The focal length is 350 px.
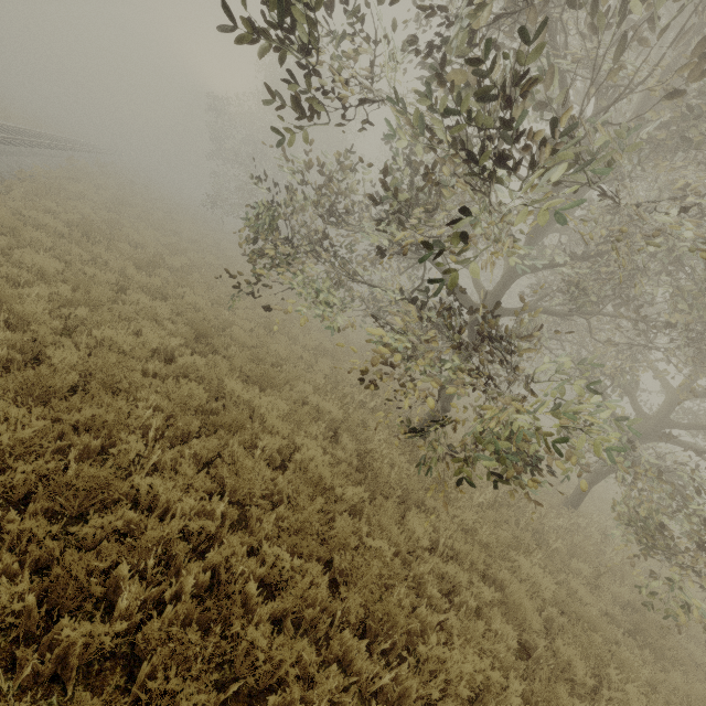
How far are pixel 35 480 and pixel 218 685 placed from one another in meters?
2.72

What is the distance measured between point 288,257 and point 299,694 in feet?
23.0

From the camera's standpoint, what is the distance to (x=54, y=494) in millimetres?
3625

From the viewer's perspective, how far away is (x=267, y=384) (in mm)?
8289

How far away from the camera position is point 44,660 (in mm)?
2539

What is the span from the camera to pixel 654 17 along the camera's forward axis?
384cm

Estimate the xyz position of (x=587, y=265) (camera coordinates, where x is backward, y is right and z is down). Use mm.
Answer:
(-8430, 5598, -2094)

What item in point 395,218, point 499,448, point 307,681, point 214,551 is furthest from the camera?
point 395,218

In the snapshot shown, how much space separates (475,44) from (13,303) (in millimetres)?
7522

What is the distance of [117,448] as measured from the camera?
4.74 meters

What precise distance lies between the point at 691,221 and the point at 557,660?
598 cm

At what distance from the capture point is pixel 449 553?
614cm

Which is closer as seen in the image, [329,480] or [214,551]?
[214,551]

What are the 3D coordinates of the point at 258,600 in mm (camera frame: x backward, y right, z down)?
(-3695, -987, 2592)

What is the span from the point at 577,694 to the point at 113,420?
291 inches

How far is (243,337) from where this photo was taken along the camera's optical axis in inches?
383

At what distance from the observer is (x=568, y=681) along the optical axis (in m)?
4.96

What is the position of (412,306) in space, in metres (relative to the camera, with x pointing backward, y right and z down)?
(-6.53, 1.09, -0.87)

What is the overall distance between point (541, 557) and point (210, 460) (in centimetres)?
698

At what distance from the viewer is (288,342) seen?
39.5 ft

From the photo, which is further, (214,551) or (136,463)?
(136,463)

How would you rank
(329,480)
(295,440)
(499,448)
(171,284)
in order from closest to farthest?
(499,448), (329,480), (295,440), (171,284)

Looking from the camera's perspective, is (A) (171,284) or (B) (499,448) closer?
(B) (499,448)
